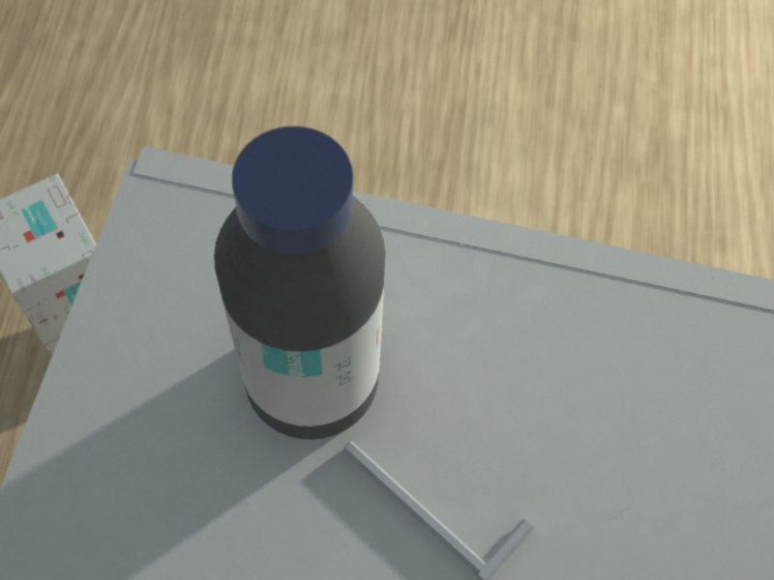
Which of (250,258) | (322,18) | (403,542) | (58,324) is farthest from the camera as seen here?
(322,18)

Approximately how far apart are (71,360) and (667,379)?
21.5 cm

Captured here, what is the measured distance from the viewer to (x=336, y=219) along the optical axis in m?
0.267

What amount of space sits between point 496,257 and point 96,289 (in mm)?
150

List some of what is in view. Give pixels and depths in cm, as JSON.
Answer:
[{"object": "bottle", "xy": [302, 283], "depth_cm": 28.3}]

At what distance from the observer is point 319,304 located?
290mm

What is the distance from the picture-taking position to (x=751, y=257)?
1003mm

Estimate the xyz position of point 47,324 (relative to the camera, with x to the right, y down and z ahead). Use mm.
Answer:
(-248, 25, 793)

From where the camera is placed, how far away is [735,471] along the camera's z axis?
37.9 centimetres

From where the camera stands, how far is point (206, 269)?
0.408 metres

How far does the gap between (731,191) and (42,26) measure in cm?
70.0

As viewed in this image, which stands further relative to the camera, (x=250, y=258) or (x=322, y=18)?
(x=322, y=18)

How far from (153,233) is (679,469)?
21.2 centimetres

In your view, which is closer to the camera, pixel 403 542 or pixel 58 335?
pixel 403 542

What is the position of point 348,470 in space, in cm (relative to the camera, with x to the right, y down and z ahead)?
(-1.3, 6.2, 37.6)

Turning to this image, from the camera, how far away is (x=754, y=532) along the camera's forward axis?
370mm

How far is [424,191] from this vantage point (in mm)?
1023

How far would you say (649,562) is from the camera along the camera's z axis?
0.365 m
